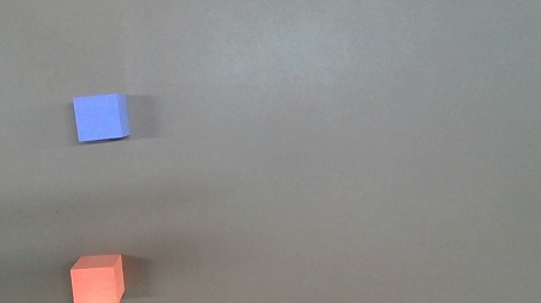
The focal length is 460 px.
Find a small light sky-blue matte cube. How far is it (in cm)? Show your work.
Location: (100, 113)
Edge pixels: (75, 120), (127, 114)
Apparent size = √((127 - 75)² + (120 - 114)²) = 52 px
True size ≈ 7.1 cm
Depth = focal length · true size / apparent size = 460 · 7.1 / 52 = 62.8 cm
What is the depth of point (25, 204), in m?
0.69
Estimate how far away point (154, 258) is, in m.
0.71
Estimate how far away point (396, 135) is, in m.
0.69
